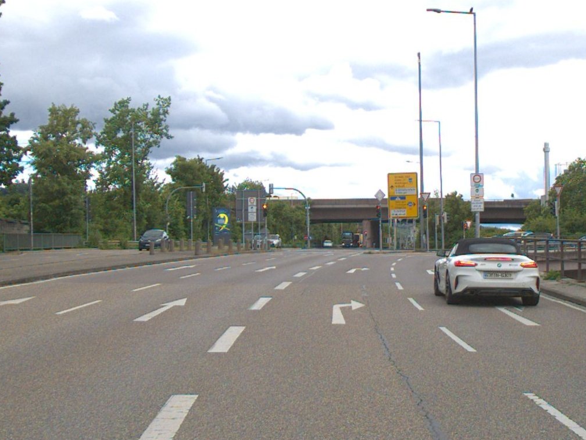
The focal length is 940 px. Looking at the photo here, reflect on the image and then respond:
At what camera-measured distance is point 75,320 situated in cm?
1544

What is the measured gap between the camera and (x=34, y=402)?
8.29 m

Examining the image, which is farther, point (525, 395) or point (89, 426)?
point (525, 395)

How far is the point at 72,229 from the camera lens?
7179cm

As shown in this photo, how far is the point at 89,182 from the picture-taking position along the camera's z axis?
238 feet

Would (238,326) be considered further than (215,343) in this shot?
Yes

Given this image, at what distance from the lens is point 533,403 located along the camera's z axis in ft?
26.7

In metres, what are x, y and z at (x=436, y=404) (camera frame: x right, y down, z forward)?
(1.27, 1.54, 8.19)

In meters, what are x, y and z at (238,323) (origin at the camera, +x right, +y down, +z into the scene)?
(-0.86, 1.58, 15.14)

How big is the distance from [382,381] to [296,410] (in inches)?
63.0

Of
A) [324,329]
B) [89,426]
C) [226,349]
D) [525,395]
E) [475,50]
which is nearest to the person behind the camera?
[89,426]

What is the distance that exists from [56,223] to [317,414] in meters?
66.9

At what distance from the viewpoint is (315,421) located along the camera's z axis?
295 inches

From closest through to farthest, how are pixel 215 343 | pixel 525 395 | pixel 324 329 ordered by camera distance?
pixel 525 395 < pixel 215 343 < pixel 324 329

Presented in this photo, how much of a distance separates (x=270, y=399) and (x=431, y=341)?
4.85 meters

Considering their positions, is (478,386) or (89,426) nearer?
(89,426)

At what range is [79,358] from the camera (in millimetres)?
11093

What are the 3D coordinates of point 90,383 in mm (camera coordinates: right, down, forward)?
(-1958, 1514, 9335)

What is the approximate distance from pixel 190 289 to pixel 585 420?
666 inches

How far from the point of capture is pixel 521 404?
8015 millimetres

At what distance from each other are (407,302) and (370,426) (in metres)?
12.2

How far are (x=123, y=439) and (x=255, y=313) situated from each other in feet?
32.0

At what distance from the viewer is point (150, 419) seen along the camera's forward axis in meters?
7.58
